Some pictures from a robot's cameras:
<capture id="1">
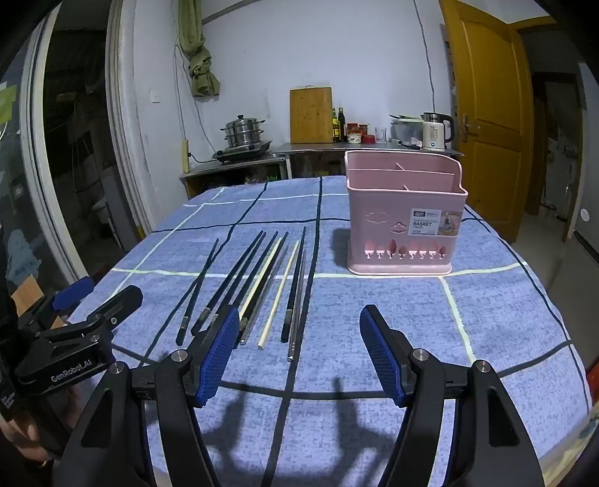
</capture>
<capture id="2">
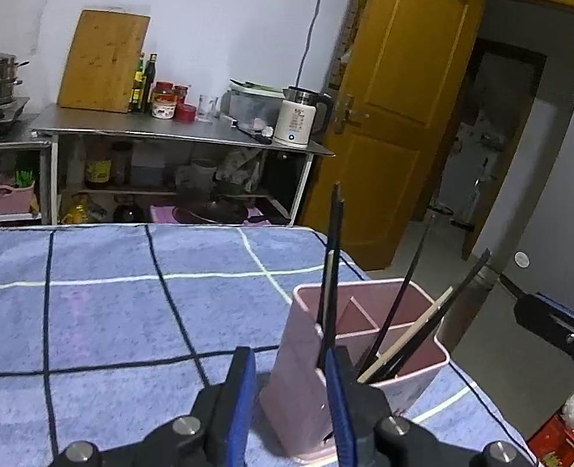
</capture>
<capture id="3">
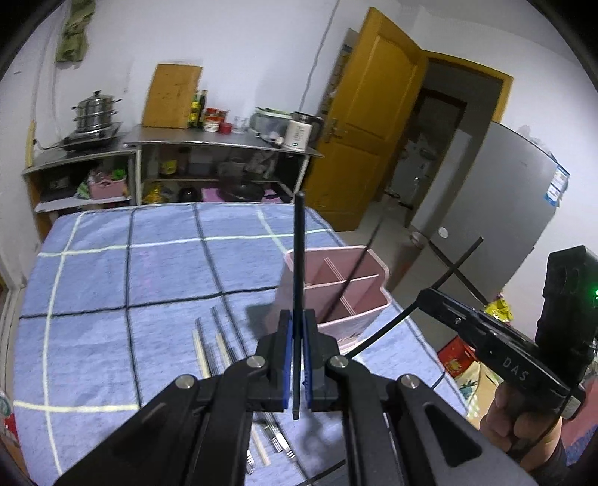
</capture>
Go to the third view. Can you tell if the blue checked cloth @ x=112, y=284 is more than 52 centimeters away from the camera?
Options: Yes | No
No
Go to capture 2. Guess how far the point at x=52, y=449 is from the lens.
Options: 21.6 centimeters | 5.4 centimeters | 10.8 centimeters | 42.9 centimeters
21.6 centimeters
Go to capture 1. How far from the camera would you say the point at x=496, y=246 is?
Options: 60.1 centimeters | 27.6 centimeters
27.6 centimeters
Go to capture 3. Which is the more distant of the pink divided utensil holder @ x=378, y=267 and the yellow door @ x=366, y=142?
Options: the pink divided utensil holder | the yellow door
the yellow door
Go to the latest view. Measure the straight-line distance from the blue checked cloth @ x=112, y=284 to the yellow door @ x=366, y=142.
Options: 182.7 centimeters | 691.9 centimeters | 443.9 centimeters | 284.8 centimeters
182.7 centimeters
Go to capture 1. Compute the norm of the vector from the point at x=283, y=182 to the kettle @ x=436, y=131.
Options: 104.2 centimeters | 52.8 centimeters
104.2 centimeters
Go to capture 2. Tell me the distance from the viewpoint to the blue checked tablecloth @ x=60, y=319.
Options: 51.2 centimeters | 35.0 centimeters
35.0 centimeters
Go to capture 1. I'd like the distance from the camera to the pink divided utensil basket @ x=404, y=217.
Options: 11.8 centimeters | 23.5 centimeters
23.5 centimeters
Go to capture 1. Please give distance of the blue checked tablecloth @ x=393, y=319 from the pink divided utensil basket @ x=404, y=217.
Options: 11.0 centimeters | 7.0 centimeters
11.0 centimeters
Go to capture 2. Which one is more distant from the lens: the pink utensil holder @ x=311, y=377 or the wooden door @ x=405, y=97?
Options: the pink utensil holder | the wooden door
the wooden door
